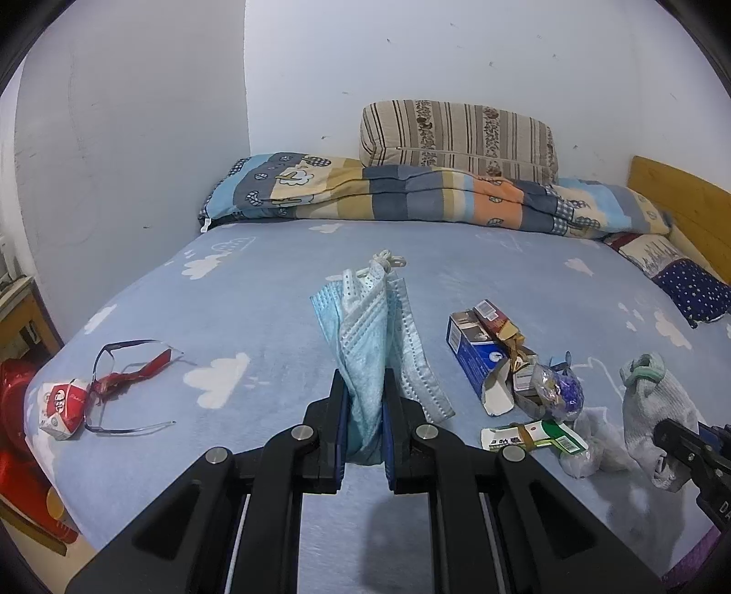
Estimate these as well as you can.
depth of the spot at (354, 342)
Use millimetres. around 102 mm
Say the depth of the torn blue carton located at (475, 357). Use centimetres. around 27.7 cm
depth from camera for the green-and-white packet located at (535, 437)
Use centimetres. around 21.9 cm
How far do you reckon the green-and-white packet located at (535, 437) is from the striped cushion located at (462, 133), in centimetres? around 100.1 cm
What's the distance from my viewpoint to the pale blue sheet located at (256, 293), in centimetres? around 47.8 cm
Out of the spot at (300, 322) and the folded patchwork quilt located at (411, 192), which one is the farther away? the folded patchwork quilt located at (411, 192)
